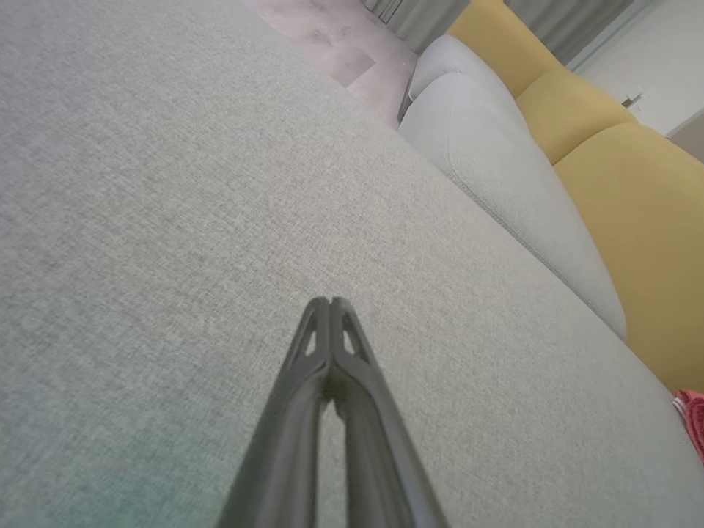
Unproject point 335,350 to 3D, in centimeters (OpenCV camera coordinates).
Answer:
(-0.4, 1.9, 8.0)

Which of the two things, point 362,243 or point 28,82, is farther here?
point 362,243

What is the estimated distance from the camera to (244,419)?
0.124 metres

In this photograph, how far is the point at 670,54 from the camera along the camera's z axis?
77.43 inches

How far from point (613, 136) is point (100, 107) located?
1.680m

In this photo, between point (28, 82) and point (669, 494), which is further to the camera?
point (669, 494)

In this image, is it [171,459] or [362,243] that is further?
[362,243]

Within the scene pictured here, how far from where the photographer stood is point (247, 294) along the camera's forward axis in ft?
0.495

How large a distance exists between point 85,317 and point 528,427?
23.7 cm

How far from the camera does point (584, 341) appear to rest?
13.78 inches

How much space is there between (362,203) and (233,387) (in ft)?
0.503

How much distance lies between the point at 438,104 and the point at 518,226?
535 millimetres

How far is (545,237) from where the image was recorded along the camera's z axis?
67.2 centimetres

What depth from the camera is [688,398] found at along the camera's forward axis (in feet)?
1.583

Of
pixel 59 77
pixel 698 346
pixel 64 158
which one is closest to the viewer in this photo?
pixel 64 158

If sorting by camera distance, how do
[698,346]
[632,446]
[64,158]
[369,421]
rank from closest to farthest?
1. [369,421]
2. [64,158]
3. [632,446]
4. [698,346]

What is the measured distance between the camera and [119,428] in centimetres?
10.2

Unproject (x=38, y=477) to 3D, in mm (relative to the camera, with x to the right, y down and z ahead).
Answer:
(-85, 58, 86)

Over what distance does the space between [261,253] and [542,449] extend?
0.201 meters

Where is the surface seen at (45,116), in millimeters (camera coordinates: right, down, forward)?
(-128, -62, 139)

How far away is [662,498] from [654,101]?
2.216m

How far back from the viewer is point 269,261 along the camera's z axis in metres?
0.167

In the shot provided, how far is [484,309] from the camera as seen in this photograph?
0.261 meters
